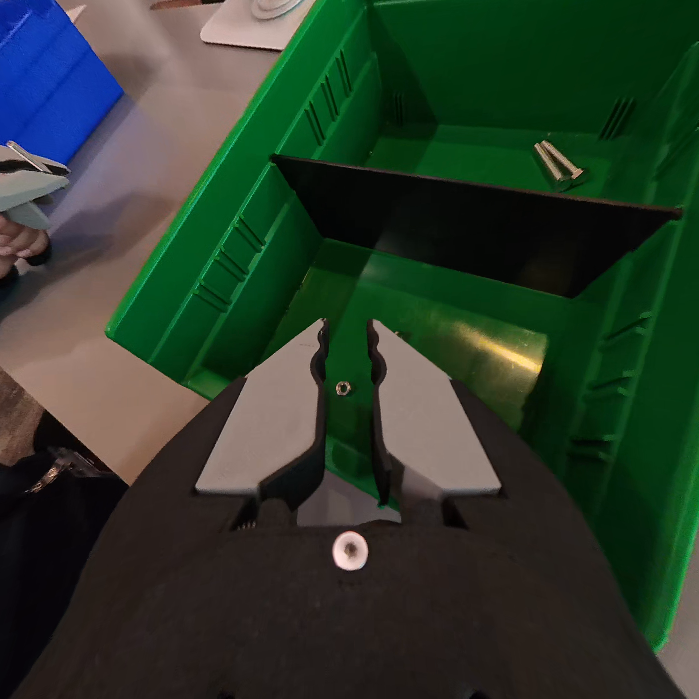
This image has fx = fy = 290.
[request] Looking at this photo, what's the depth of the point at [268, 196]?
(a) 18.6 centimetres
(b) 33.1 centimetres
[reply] (a) 18.6 centimetres
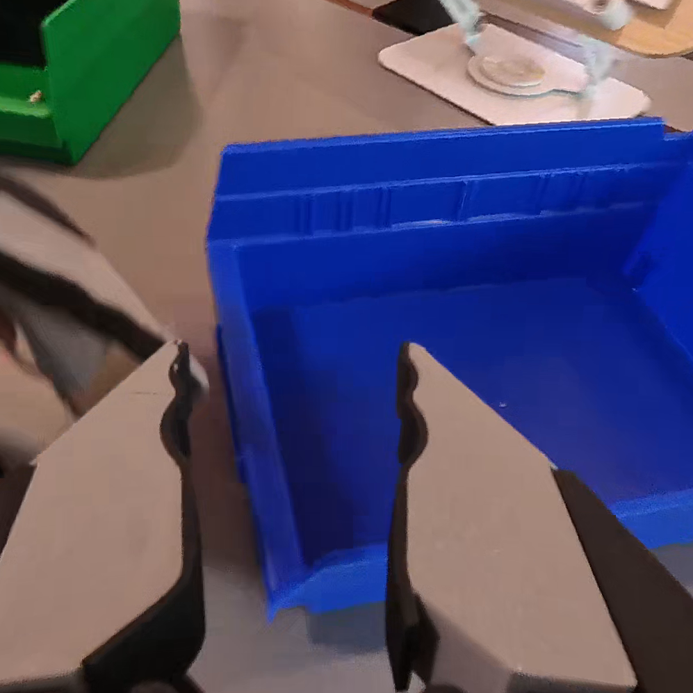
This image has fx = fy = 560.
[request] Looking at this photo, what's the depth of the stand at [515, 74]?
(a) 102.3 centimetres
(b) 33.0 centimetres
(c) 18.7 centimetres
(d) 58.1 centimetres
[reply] (d) 58.1 centimetres
